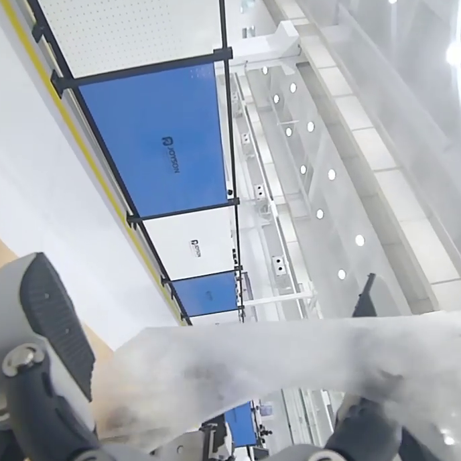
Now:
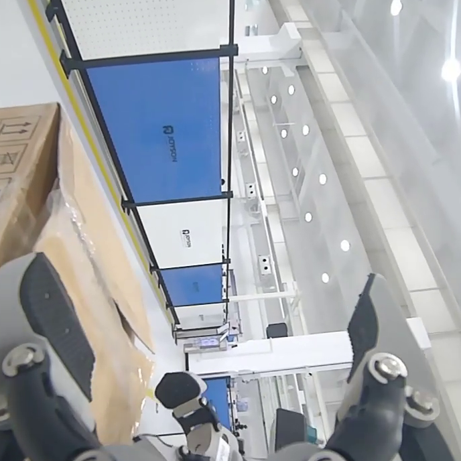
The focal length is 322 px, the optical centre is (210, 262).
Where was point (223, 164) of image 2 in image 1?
[226, 169]
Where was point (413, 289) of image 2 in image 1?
[434, 281]
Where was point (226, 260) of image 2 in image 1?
[238, 267]
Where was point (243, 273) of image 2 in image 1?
[258, 276]
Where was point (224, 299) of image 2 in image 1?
[239, 306]
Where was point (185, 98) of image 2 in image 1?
[182, 107]
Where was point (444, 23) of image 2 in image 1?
[445, 6]
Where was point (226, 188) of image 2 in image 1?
[232, 195]
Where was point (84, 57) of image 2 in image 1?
[75, 75]
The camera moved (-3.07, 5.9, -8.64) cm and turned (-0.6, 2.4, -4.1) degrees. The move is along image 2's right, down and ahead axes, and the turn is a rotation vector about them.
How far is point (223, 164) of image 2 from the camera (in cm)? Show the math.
Same point in image 1: (226, 169)
Lens distortion: small
Corrected for the turn = (226, 169) rotated by (0.6, -2.4, 4.1) degrees = (219, 166)
Shift in x = 219 - 223 = -4 px, too small to triangulate
Estimated depth ≈ 292.0 cm
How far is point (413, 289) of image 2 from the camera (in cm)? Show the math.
Same point in image 1: (434, 281)
Lens distortion: too large to triangulate
Estimated depth ≈ 520.2 cm
